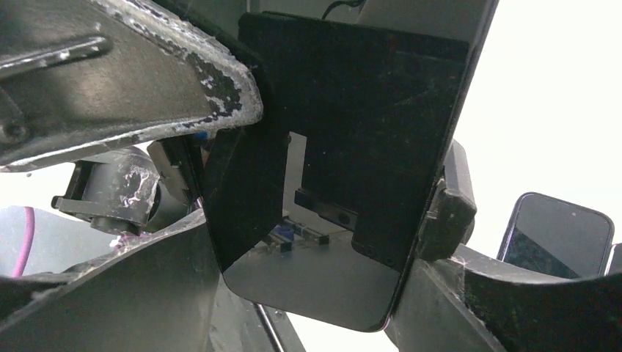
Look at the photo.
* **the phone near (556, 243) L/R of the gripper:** Right.
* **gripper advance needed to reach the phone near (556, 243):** 5 centimeters.
